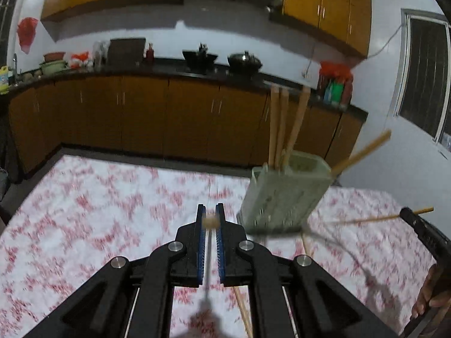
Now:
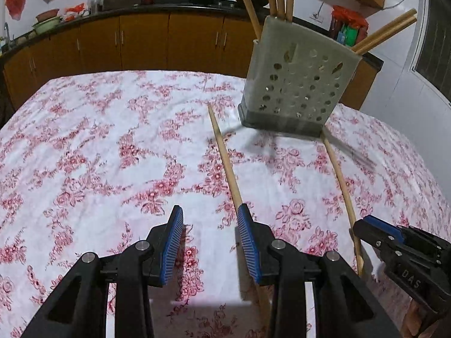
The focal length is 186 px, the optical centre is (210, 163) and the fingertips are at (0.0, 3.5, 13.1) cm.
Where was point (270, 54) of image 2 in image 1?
[263, 192]
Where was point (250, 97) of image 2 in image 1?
[247, 218]
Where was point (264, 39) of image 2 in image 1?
[260, 181]
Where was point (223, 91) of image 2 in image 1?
[224, 198]
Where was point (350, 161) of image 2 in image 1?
[323, 247]
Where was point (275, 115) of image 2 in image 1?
[265, 227]
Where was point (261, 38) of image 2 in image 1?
[258, 180]
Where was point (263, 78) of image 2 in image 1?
[257, 207]
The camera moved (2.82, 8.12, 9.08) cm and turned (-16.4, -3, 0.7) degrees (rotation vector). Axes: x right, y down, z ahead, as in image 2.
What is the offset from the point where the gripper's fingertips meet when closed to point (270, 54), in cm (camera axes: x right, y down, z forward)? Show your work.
In image 1: (263, 192)
Lens distortion: too large to triangulate
Depth by eye ≈ 16.2 cm
Right of the camera ≈ 6.2 cm
Down from the camera ≈ -11.3 cm
From the fingertips = (right, down, depth) - fingertips = (6.2, -11.3, 16.2) - (0.0, 3.5, 13.1) = (6.2, -14.8, 3.1) cm
If I closed now, would that point be between the fingertips? no
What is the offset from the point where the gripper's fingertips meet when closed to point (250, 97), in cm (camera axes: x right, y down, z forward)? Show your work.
In image 1: (247, 218)
Lens distortion: too large to triangulate
Depth by eye ≈ 21.2 cm
Right of the camera ≈ 4.9 cm
Down from the camera ≈ -7.9 cm
From the fingertips = (right, down, depth) - fingertips = (4.9, -7.9, 21.2) - (0.0, 3.5, 13.1) = (4.9, -11.4, 8.1) cm
If I closed now, would that point be between the fingertips? no
